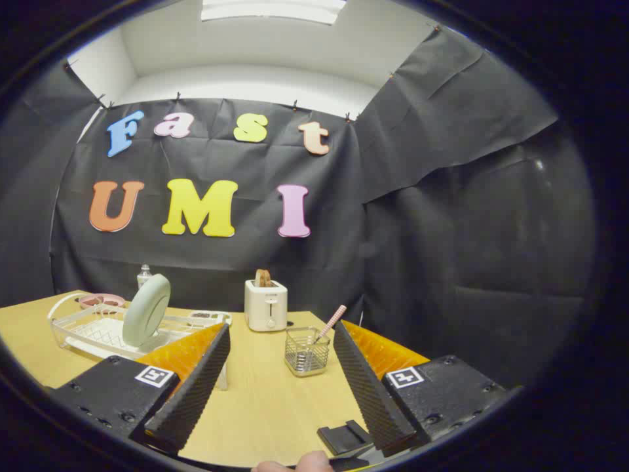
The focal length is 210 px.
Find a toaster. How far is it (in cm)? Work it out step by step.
Pixel: (266, 305)
Edges: (244, 305), (286, 305)
Size in the image = 286 - 244 = 42 px
Physical size ≈ 13.4 cm
Depth = focal length * physical size / size in the image = 210 * 13.4 / 42 = 67.0 cm
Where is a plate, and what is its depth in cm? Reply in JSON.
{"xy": [147, 309], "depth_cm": 29.3}
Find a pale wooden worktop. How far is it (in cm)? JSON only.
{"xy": [260, 394], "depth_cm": 27.0}
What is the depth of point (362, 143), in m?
1.140
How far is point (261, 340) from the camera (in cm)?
54.1
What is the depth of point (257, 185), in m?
1.057
